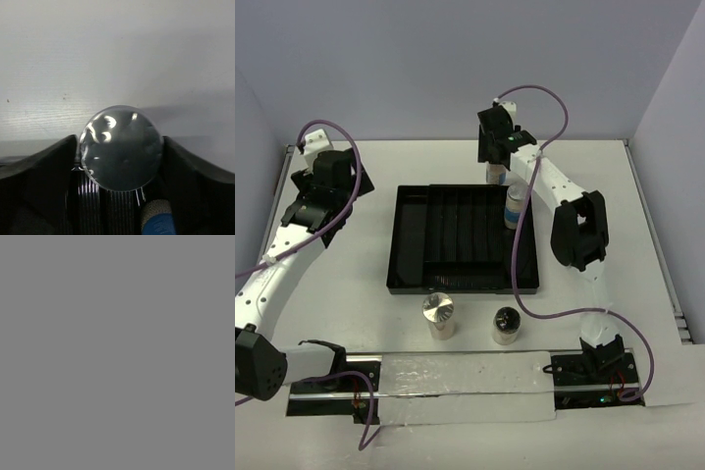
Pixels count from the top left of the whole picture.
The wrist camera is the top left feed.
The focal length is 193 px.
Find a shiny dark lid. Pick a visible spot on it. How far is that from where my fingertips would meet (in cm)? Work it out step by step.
Where the fingertips would meet: at (118, 140), depth: about 14.9 cm
Shiny dark lid: at (121, 147), depth: about 12.1 cm
Ahead = object depth - fingertip depth = 12.1 - 14.9 = -2.8 cm
Right of the fingertips: about 0.3 cm
Down from the fingertips: about 0.1 cm
Distance = sqrt(ahead^2 + right^2 + down^2) = sqrt((-2.8)^2 + 0.3^2 + 0.1^2) = 2.8 cm
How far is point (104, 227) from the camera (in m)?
0.262
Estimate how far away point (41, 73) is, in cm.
26.6
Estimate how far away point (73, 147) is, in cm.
14.4
